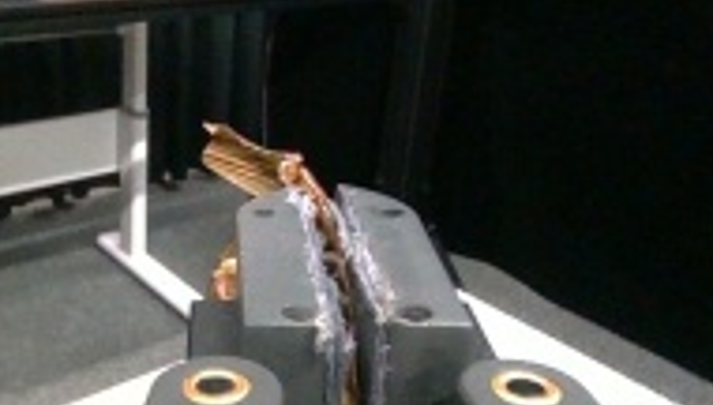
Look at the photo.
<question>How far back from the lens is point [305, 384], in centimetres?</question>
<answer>8.1 cm</answer>
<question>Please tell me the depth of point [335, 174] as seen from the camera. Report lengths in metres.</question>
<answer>1.642 m</answer>
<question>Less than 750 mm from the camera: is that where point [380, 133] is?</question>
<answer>no</answer>
